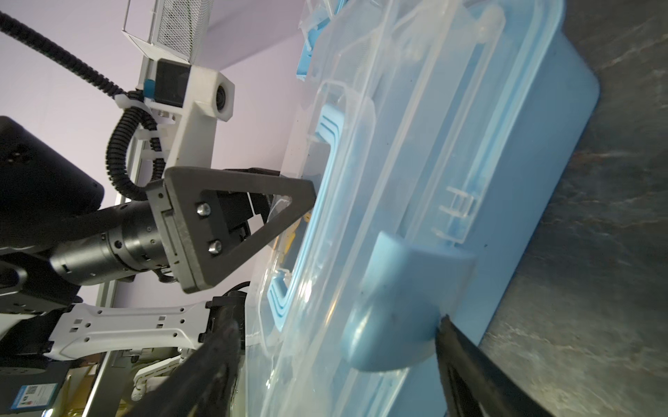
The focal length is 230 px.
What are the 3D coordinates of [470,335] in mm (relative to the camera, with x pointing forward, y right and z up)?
(144, 84, -76)

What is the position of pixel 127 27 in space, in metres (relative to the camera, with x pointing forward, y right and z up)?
(0.425, -0.378, 0.300)

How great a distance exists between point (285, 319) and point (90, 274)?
0.15 metres

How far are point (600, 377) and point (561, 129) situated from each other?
110 millimetres

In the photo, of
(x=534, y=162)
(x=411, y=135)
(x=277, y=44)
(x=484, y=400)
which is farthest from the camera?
(x=277, y=44)

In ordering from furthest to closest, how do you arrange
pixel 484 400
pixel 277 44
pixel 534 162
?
pixel 277 44
pixel 534 162
pixel 484 400

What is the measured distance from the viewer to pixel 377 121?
0.327 feet

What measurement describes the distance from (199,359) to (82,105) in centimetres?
75.0

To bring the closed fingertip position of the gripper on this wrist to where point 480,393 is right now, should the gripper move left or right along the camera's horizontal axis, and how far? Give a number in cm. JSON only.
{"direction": "right", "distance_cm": 4.4}

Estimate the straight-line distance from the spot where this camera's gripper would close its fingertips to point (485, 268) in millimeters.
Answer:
91

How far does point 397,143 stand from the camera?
99 mm

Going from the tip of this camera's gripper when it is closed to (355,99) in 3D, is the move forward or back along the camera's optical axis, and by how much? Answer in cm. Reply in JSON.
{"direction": "forward", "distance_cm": 1.9}

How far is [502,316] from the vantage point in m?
0.14

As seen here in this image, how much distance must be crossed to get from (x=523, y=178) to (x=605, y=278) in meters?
0.06

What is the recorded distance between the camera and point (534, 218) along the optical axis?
0.13 metres

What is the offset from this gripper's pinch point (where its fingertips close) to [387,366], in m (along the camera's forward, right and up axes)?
(-0.007, 0.019, -0.007)

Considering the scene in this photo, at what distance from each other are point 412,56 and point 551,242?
123 mm

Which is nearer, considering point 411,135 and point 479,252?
point 411,135

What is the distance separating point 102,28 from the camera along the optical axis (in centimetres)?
52.5

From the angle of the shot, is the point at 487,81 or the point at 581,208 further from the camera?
the point at 581,208

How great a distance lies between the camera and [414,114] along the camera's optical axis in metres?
0.09

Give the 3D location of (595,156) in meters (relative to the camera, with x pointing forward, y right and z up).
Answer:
(0.122, 0.136, 0.023)

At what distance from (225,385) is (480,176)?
0.427ft

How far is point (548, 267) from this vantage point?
0.426ft

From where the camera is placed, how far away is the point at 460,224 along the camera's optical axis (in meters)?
0.11

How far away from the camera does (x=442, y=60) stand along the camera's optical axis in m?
0.09

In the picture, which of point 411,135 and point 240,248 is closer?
point 411,135
